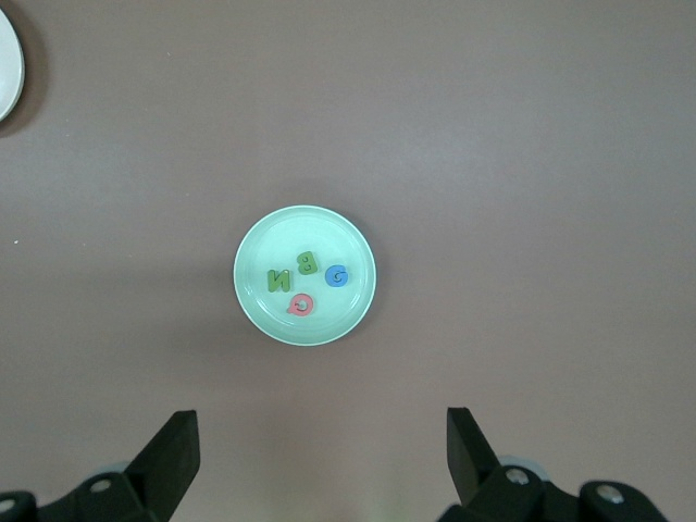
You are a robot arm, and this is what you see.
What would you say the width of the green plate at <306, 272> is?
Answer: Around 197 millimeters.
